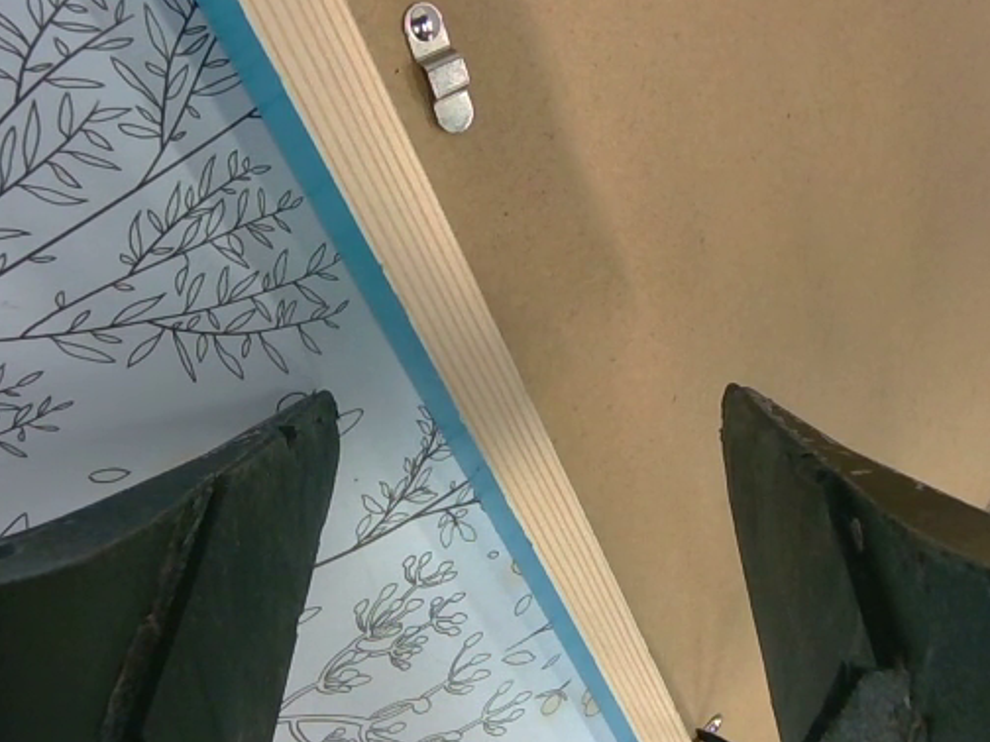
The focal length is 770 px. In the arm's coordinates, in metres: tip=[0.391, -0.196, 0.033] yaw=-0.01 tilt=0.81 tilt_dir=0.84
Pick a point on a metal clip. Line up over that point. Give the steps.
Metal clip: at (446, 71)
Where the gripper would land: (506, 401)
Error right in the image ≈ -0.010 m
Error up in the image ≈ 0.063 m
Image right, in the arm's axes = (cos(yaw), sin(yaw)) = (cos(-0.01), sin(-0.01)) = (1.000, -0.010)
Image up, in the arm's axes = (-sin(yaw), cos(yaw)) = (0.010, 1.000)
Move = error right · image right + error up · image up = -0.010 · (1.000, -0.010) + 0.063 · (0.010, 1.000) = (-0.009, 0.063) m
New position = tip + move = (0.391, -0.196) + (-0.009, 0.063) = (0.382, -0.133) m
Distance to move = √((-0.009)² + 0.063²) = 0.064 m
Lined up before moving (within 0.02 m)? 0.064 ≥ 0.02, so no
